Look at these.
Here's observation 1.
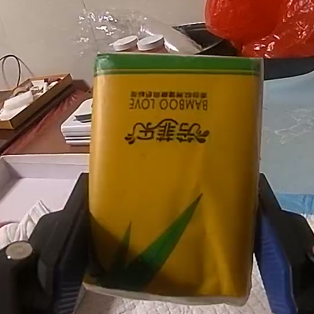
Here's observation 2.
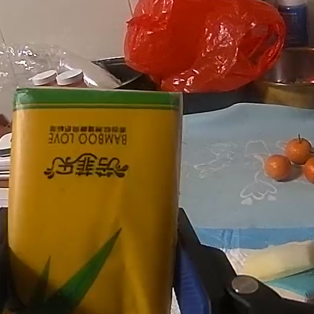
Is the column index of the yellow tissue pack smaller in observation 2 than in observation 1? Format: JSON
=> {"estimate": "yes"}
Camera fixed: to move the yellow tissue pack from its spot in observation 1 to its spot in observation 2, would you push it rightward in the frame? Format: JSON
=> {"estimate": "no"}
